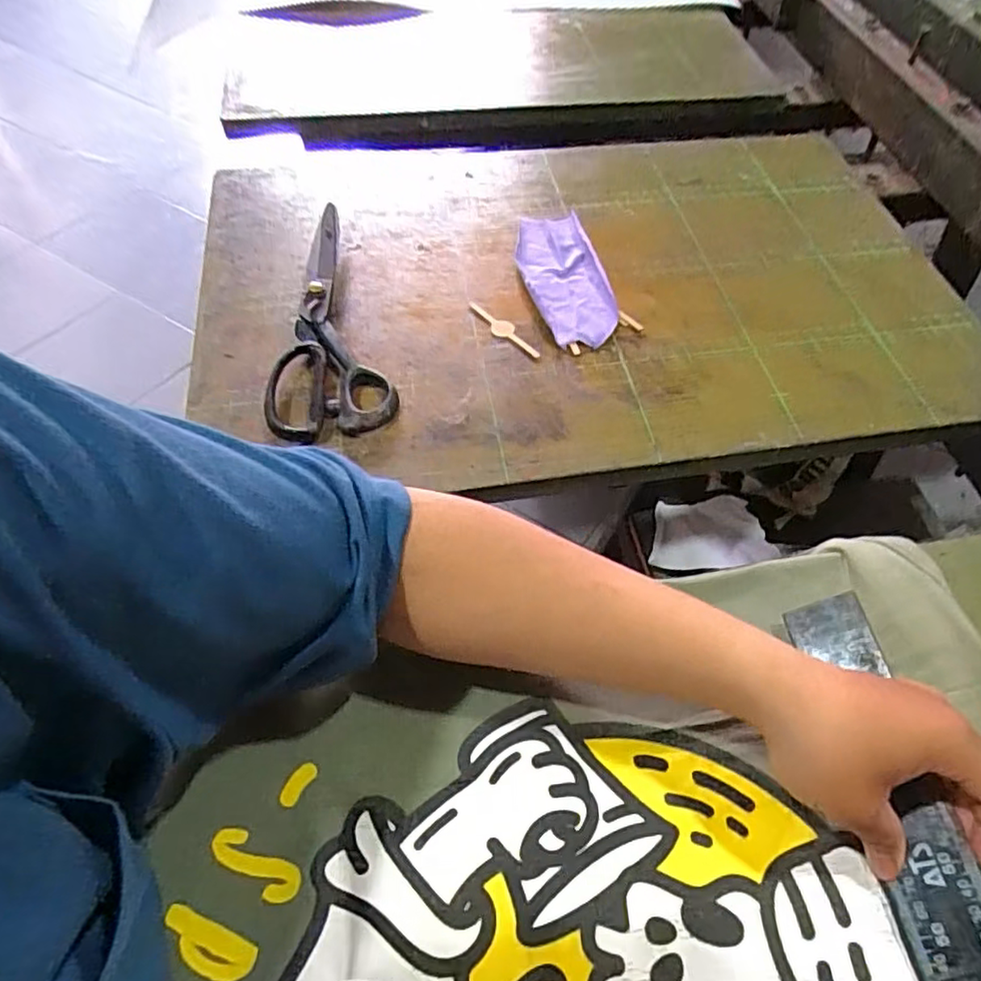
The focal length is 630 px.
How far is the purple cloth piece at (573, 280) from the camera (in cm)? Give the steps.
Edges: (535, 219), (600, 348)
Real size ≈ 11.7 cm
Apparent size = √((600 − 535)² + (348 − 219)²) = 144 px
Distance = focal length × real size / apparent size = 630 × 11.7 / 144 = 51.2 cm
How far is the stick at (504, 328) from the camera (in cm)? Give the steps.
Edges: (469, 310), (539, 351)
Real size ≈ 6.1 cm
Apparent size = √((539 − 469)² + (351 − 310)²) = 81 px
Distance = focal length × real size / apparent size = 630 × 6.1 / 81 = 47.4 cm
